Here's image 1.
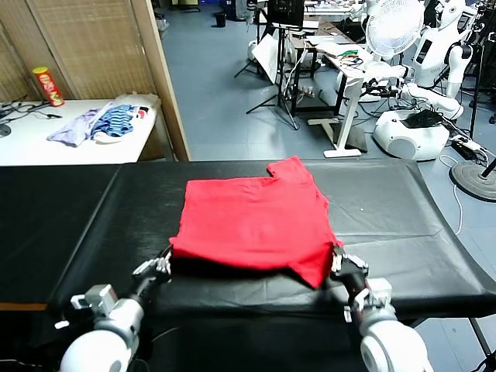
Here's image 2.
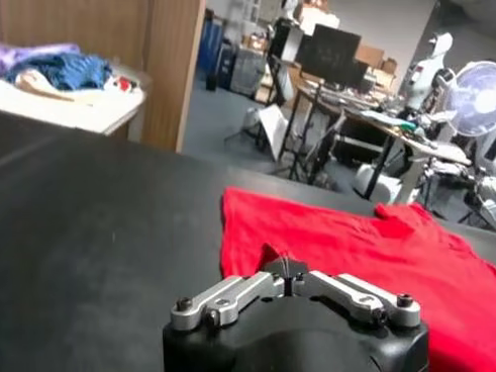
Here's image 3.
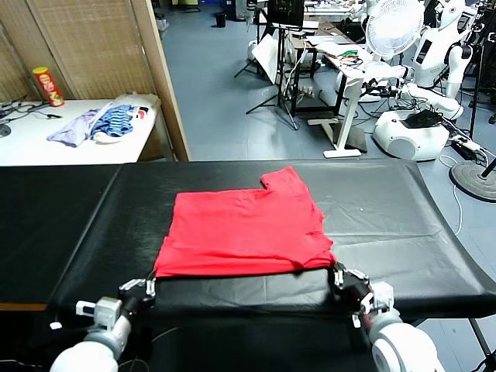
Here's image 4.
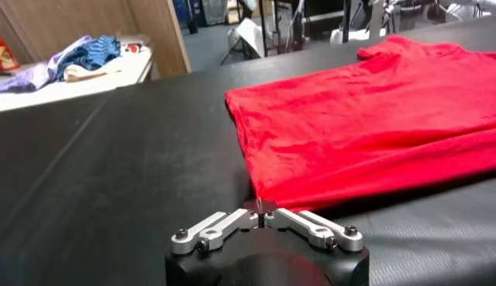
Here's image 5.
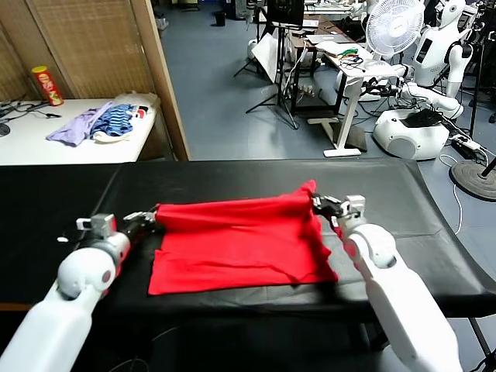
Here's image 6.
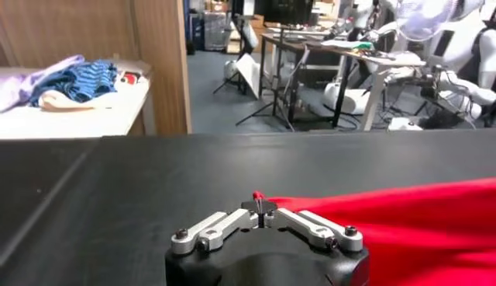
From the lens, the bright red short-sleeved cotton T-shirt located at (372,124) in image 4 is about 1.1 ft away.
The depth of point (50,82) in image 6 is 2.1 ft.
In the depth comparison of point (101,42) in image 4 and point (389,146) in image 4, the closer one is point (389,146) in image 4.
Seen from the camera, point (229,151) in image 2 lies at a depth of 10.9 ft.
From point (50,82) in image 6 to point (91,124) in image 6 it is 0.6 ft.
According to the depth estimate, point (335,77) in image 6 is 12.8 ft from the camera.
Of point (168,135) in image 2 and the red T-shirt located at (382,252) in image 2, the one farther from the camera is point (168,135) in image 2.
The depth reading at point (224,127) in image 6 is 8.2 ft.
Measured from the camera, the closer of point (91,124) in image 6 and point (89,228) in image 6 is point (89,228) in image 6.
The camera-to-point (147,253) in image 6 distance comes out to 0.9 ft.
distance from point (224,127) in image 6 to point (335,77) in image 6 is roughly 7.5 ft
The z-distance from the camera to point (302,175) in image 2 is 9.6 ft.
